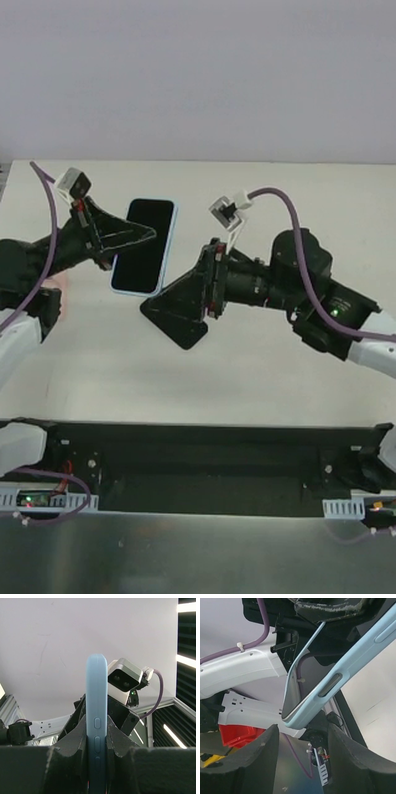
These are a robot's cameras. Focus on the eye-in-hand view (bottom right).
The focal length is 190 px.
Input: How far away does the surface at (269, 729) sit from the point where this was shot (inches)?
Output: 5.1 inches.
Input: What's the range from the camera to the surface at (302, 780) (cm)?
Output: 57.5 centimetres.
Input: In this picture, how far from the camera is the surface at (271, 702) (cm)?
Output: 84.5 centimetres.
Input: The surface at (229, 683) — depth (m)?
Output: 0.329 metres.
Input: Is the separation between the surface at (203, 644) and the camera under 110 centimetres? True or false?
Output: True.
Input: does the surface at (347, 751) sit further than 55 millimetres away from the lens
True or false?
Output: True.
